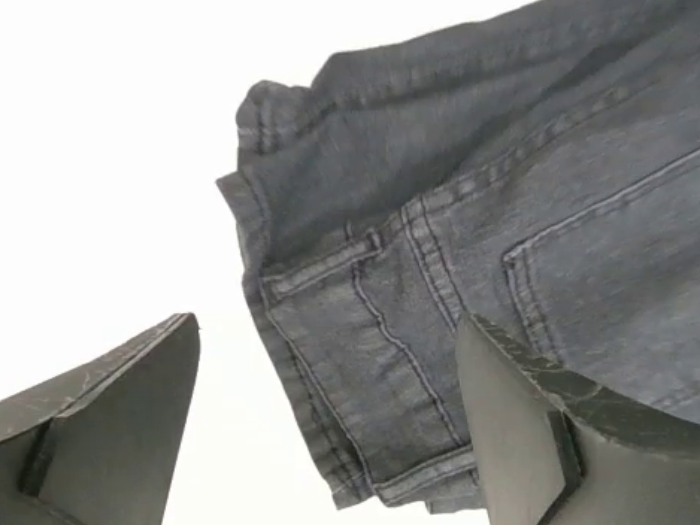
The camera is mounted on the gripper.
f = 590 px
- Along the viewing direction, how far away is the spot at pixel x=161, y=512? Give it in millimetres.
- approximately 121 mm
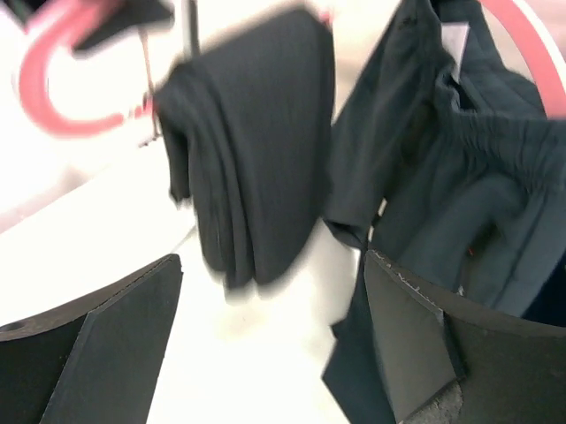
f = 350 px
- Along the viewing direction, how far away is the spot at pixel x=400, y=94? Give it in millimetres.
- approximately 385 mm
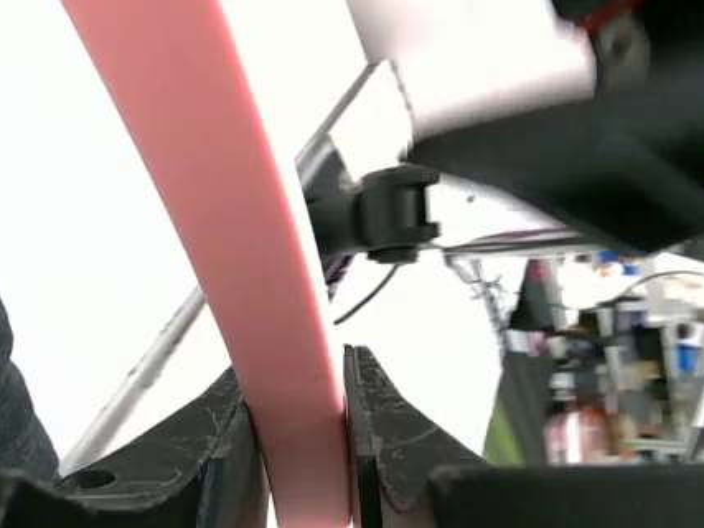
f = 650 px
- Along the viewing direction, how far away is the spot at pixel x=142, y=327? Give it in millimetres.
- approximately 470 mm
